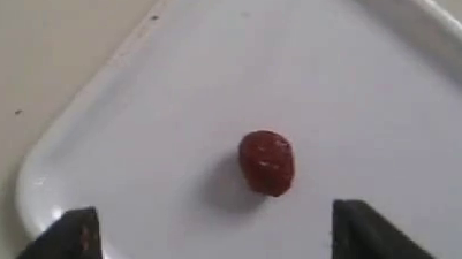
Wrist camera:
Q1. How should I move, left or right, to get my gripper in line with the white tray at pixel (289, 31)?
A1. Right, as far as I can tell.

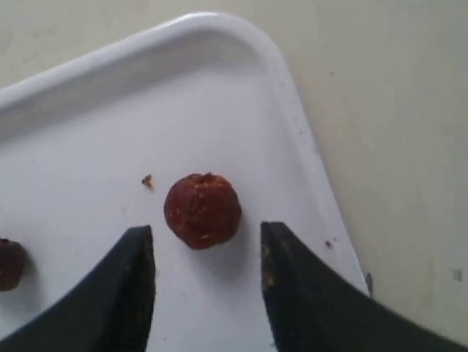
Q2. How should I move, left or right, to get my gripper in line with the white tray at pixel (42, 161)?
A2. Left, as far as I can tell.

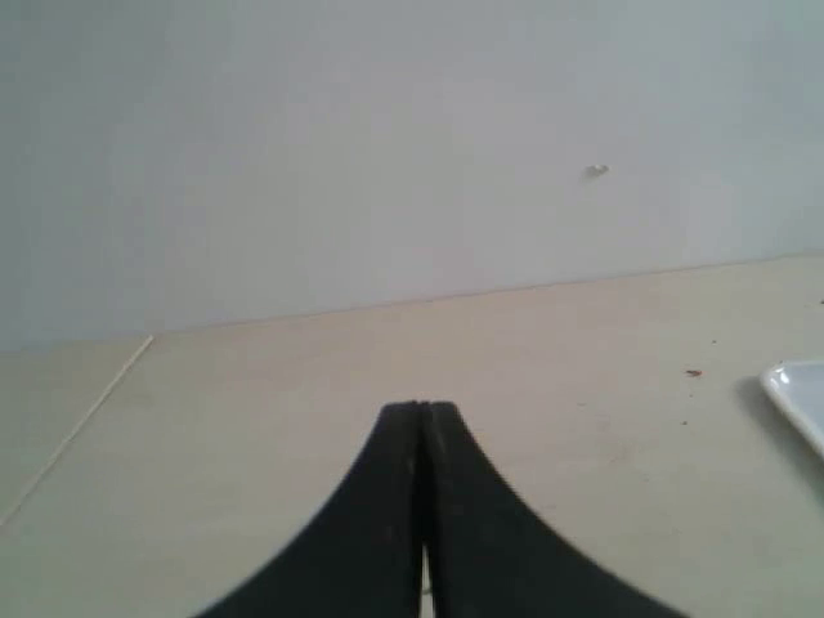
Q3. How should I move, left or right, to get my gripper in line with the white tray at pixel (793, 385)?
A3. Right, as far as I can tell.

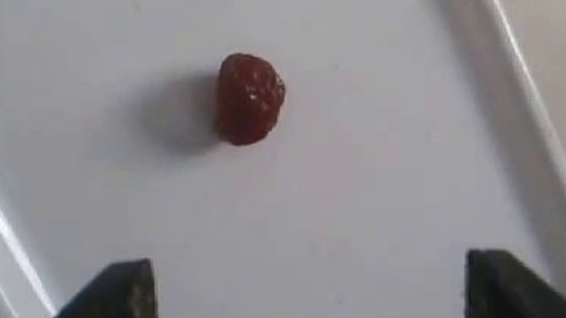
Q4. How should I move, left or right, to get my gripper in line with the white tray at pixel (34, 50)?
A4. Left, as far as I can tell.

